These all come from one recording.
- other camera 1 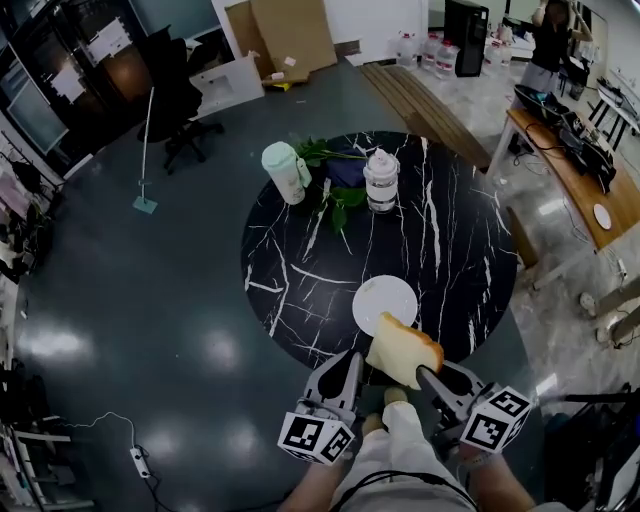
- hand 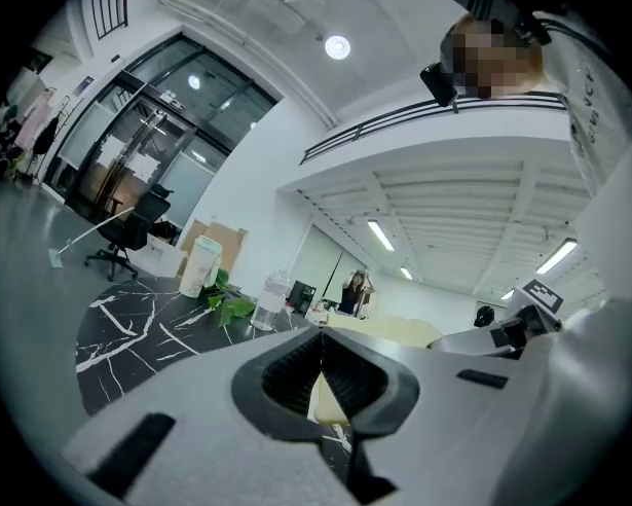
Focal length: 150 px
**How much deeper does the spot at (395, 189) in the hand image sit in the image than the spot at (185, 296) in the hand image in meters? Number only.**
1.82

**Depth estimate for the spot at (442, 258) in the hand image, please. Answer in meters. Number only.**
3.29

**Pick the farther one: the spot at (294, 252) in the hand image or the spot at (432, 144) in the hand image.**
spot at (294, 252) in the hand image

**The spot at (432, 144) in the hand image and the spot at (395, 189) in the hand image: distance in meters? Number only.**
1.16

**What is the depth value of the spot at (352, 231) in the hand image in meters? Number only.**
4.47

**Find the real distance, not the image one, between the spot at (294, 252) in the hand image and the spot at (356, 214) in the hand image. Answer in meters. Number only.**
1.71

